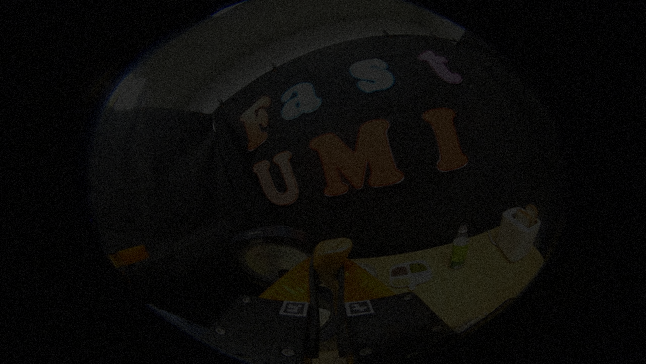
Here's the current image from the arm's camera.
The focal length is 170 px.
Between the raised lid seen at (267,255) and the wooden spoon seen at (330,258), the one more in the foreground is the wooden spoon.
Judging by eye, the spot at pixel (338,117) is 677mm from the camera.
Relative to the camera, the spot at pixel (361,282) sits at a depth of 92mm.
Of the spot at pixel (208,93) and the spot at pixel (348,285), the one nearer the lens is the spot at pixel (348,285).
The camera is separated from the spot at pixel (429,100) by 503mm.
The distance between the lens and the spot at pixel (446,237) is 577mm.
